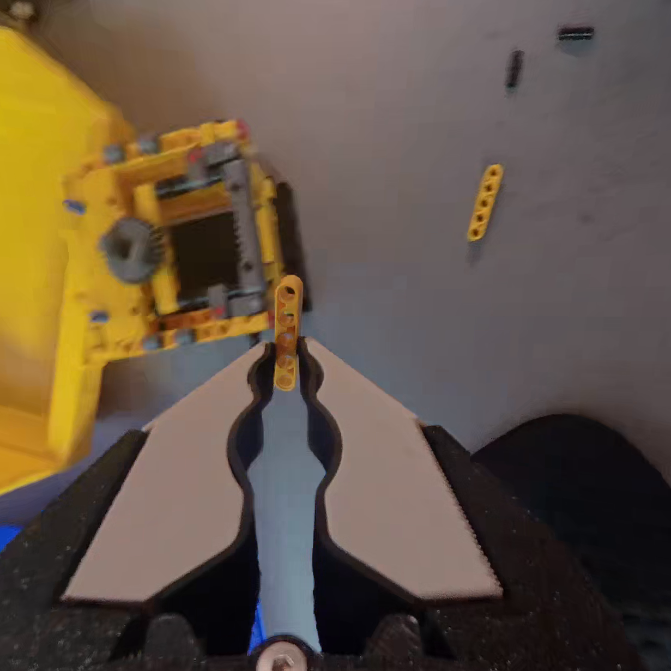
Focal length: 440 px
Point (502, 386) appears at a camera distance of 27.8 centimeters.
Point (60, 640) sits 5.0 centimeters from the camera.
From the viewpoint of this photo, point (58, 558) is 6.1 centimeters away.
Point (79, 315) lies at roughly 24.4 centimeters from the camera.
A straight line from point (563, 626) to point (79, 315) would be 26.3 centimeters long.
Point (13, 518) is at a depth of 31.3 centimeters.
